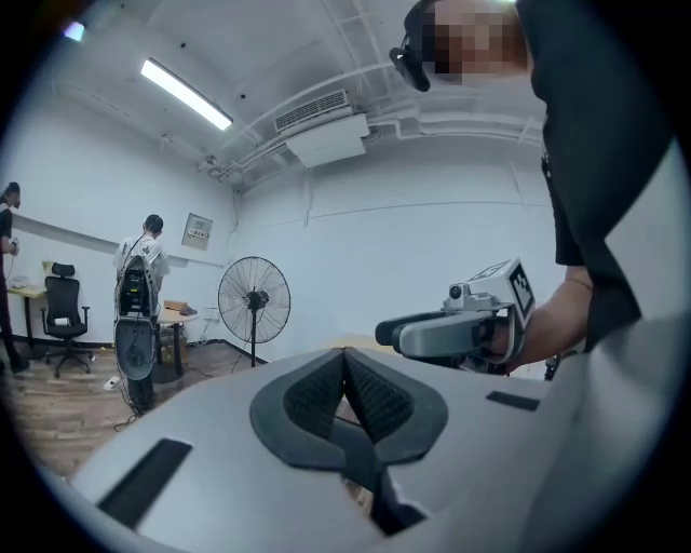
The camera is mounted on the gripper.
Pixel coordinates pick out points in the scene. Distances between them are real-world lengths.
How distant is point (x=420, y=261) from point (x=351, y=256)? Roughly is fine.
Just about 0.8 metres.
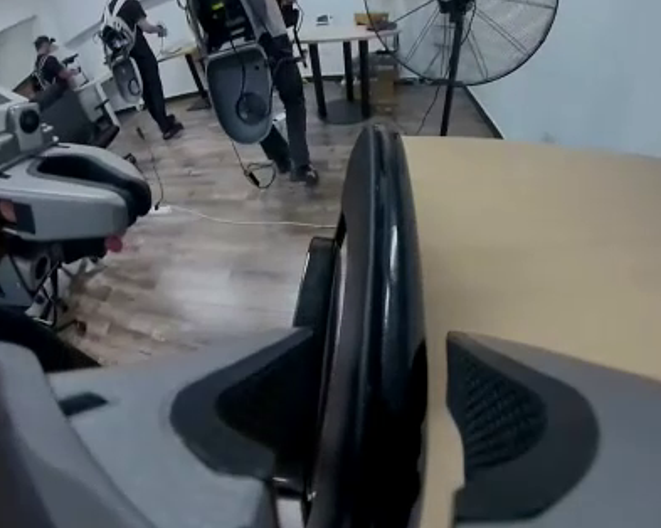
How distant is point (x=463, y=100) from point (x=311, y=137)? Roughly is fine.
Just about 1.7 metres.
